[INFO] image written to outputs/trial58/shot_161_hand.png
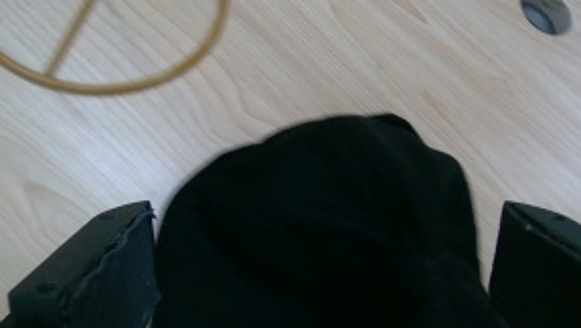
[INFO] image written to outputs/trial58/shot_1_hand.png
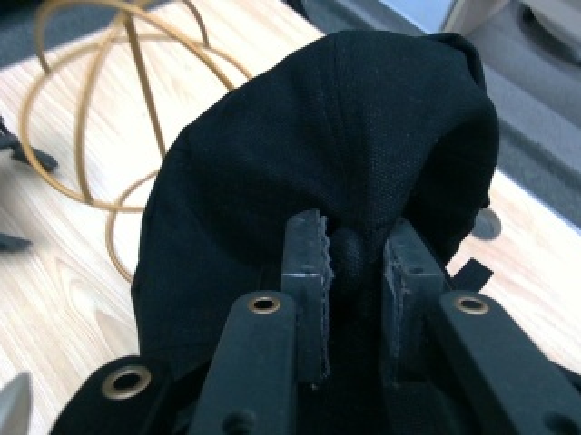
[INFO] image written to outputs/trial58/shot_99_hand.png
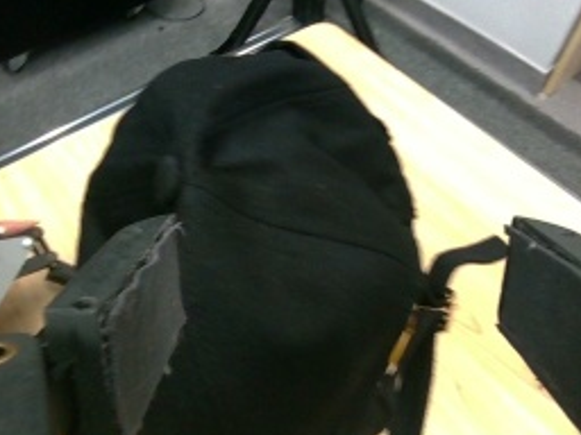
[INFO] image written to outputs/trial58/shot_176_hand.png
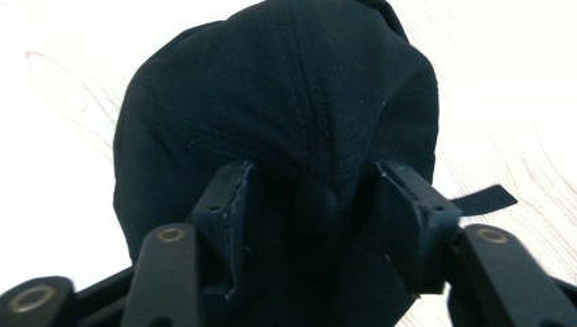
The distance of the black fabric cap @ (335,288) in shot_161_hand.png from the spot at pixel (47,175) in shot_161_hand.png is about 6.5 inches.
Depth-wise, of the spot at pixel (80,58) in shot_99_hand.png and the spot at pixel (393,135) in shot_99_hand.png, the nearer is the spot at pixel (393,135) in shot_99_hand.png.
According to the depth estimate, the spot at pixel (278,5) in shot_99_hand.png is 68.3 inches from the camera.
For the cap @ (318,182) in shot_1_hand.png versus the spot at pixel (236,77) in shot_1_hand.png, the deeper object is the spot at pixel (236,77) in shot_1_hand.png.
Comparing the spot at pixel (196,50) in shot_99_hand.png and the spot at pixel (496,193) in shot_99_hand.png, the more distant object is the spot at pixel (196,50) in shot_99_hand.png.
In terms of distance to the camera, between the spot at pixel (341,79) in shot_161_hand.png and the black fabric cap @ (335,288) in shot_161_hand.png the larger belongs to the spot at pixel (341,79) in shot_161_hand.png.
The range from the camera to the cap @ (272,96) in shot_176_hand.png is 3.6 inches.
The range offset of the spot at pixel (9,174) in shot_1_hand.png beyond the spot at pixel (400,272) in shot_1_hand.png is 14.6 inches.
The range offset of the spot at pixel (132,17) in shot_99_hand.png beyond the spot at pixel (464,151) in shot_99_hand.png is 45.4 inches.
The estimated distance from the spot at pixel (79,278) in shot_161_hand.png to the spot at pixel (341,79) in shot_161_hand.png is 10.0 inches.
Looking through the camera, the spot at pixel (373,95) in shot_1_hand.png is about 3.6 inches away.
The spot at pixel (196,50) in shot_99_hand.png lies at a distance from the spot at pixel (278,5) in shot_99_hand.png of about 14.4 inches.
